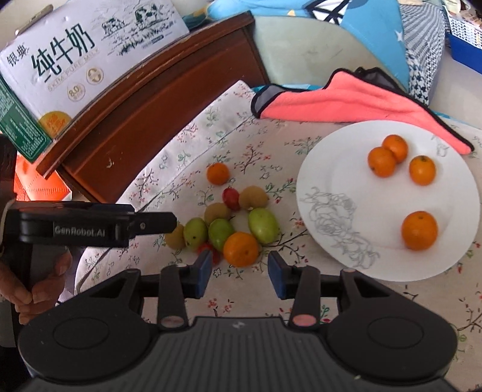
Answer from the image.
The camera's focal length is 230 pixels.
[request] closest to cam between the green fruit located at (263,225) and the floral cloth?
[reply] The green fruit.
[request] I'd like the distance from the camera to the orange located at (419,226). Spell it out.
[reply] Five inches.
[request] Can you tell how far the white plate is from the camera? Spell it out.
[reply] Seven inches.
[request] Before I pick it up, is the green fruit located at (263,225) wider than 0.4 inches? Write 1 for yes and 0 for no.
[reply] 1
